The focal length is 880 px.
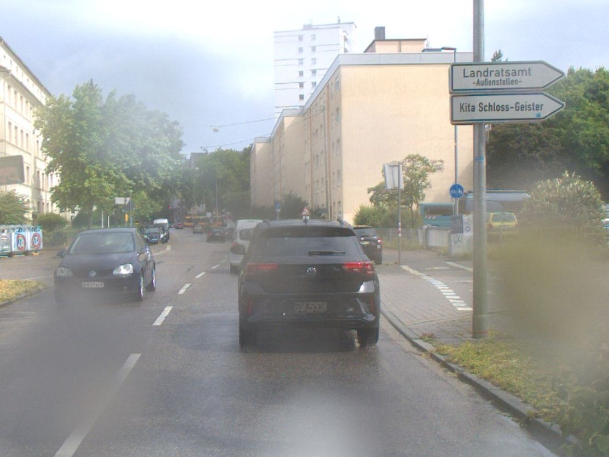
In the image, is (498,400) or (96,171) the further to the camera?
(96,171)

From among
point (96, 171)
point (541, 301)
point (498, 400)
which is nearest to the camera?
point (498, 400)

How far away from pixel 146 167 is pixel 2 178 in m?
38.6

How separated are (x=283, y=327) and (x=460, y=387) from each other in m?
2.60

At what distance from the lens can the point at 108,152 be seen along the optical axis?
191ft

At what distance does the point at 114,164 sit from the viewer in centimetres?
5897

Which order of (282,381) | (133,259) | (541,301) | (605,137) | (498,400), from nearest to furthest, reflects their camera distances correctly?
1. (498,400)
2. (282,381)
3. (605,137)
4. (541,301)
5. (133,259)

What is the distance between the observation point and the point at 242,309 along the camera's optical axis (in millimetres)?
10369

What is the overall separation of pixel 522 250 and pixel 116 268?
62.0ft

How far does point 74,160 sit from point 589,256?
3770 centimetres

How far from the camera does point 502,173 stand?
80.3m

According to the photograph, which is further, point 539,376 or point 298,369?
point 298,369

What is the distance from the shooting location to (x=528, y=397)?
7.62 metres

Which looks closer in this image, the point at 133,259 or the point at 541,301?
the point at 541,301

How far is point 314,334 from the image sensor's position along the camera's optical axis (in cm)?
1039

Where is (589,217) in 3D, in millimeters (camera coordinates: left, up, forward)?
(-10233, 401, 32641)

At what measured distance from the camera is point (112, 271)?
17579 mm

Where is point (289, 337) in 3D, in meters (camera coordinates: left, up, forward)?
(0.19, -1.26, 10.74)

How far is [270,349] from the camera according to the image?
10.4 m

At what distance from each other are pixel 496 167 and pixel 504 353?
70442 millimetres

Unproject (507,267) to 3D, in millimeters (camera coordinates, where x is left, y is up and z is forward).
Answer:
(-6066, -1104, 26975)

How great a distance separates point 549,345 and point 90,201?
5286 cm

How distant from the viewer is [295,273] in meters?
10.1
